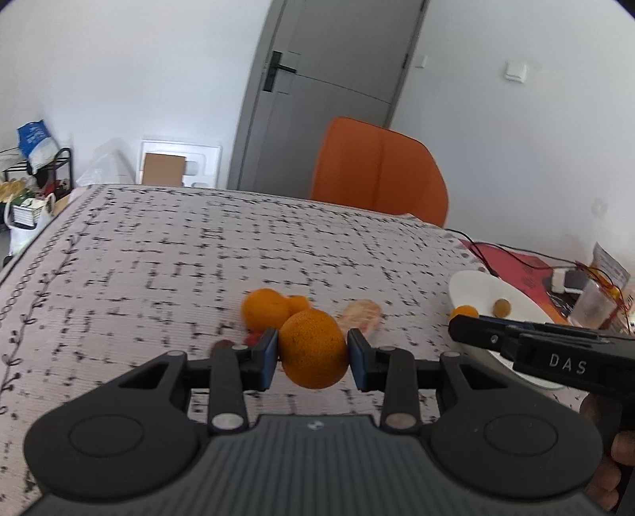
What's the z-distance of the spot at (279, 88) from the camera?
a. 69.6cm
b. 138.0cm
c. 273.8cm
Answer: b. 138.0cm
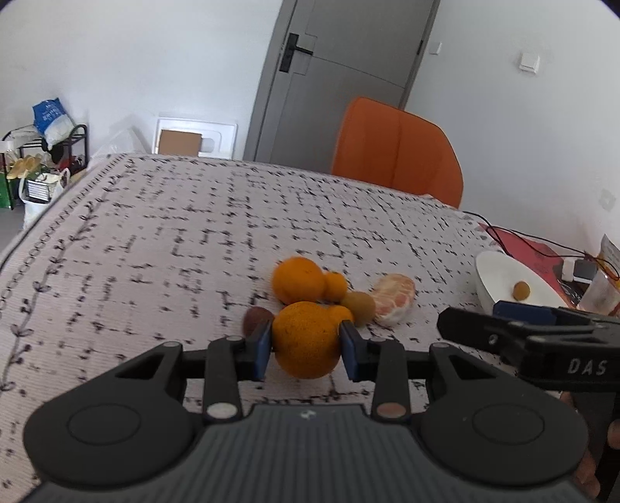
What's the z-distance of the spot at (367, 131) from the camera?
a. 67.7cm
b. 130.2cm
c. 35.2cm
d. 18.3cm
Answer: a. 67.7cm
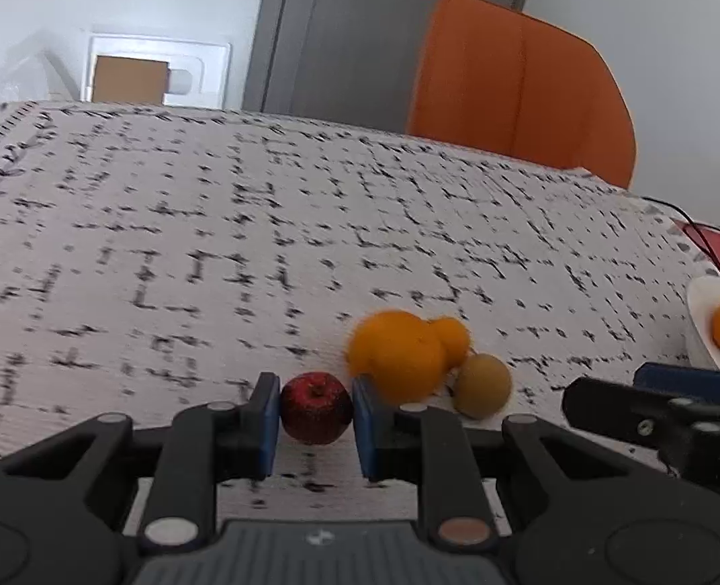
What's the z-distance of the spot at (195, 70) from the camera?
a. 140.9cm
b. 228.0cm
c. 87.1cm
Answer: a. 140.9cm
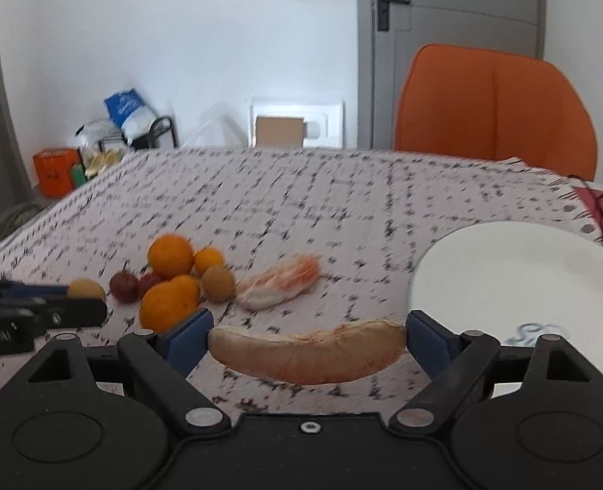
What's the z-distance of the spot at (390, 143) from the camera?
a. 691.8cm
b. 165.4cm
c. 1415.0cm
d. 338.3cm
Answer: b. 165.4cm
